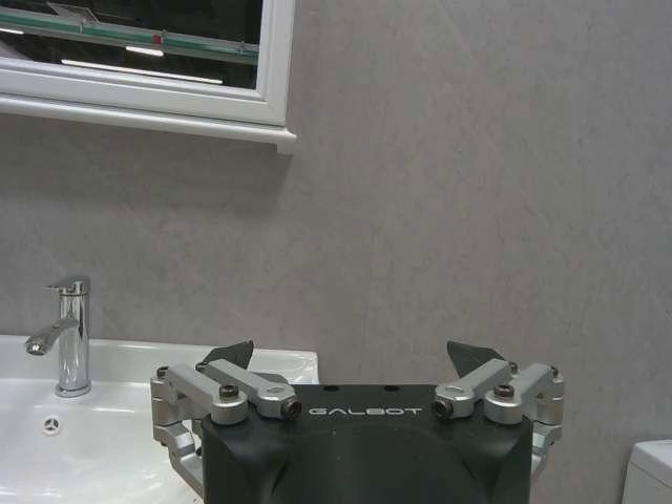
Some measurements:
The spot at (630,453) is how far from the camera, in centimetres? 88 centimetres
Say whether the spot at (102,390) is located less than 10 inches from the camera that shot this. No
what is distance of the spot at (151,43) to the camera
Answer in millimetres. 653 millimetres
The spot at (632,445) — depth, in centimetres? 88 centimetres
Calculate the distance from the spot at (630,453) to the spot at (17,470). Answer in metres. 1.16 metres
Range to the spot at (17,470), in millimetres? 599 millimetres
